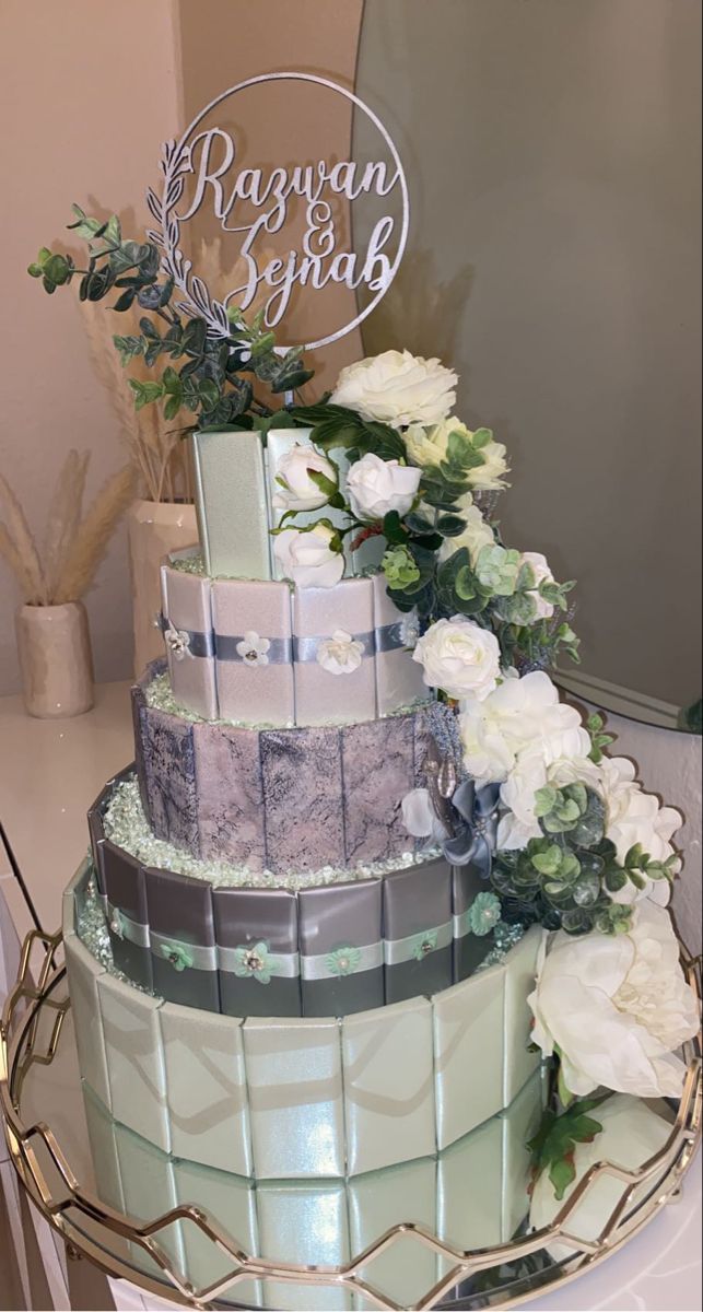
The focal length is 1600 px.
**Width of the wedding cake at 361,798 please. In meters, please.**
I'd estimate 0.29 m.

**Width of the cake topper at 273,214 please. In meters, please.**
I'd estimate 0.15 m.

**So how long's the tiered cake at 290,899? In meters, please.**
Best guess, 0.40 m.

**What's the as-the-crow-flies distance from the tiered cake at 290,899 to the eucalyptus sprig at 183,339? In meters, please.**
It comes to 0.30 m.

